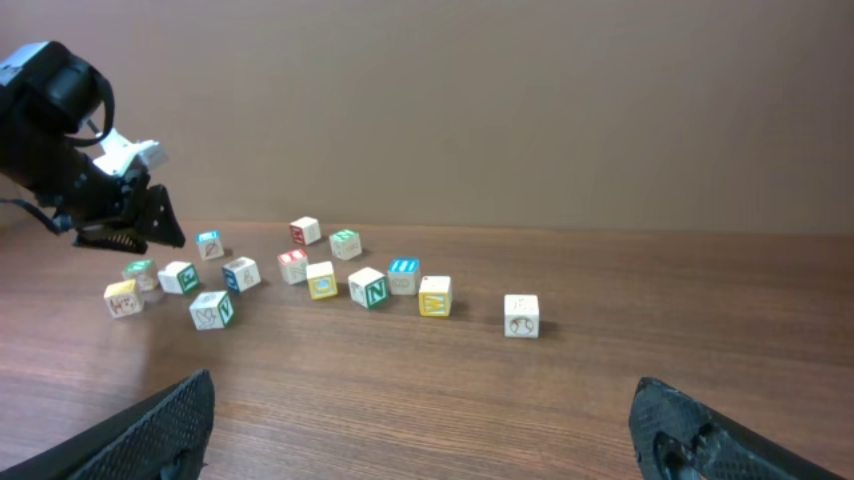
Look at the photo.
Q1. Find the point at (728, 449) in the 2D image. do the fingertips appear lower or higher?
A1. higher

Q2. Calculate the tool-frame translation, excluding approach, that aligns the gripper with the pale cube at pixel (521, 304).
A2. right: 8.8 centimetres; down: 14.9 centimetres

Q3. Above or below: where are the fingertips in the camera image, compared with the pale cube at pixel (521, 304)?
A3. below

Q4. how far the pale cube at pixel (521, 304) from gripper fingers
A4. 31.7 centimetres

